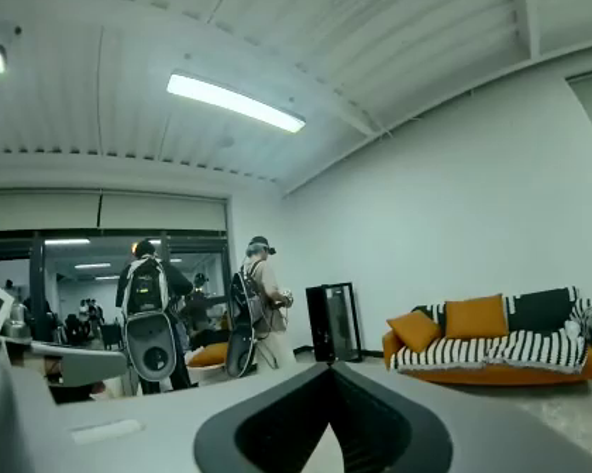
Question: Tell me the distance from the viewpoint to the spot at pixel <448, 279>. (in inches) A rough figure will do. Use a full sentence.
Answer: The estimated depth of the spot at pixel <448, 279> from the camera is 65 inches.

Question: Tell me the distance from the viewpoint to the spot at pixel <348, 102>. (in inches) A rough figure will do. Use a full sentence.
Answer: The estimated depth of the spot at pixel <348, 102> from the camera is 77 inches.

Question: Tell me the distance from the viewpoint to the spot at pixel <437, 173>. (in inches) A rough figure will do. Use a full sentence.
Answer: The estimated depth of the spot at pixel <437, 173> from the camera is 70 inches.

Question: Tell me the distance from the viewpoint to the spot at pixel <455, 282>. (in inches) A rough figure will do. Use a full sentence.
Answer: The estimated depth of the spot at pixel <455, 282> from the camera is 63 inches.

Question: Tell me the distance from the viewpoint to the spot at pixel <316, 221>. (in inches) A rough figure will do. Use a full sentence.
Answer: The estimated depth of the spot at pixel <316, 221> from the camera is 121 inches.

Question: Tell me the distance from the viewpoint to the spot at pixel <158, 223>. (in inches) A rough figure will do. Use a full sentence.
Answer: The estimated depth of the spot at pixel <158, 223> from the camera is 105 inches.

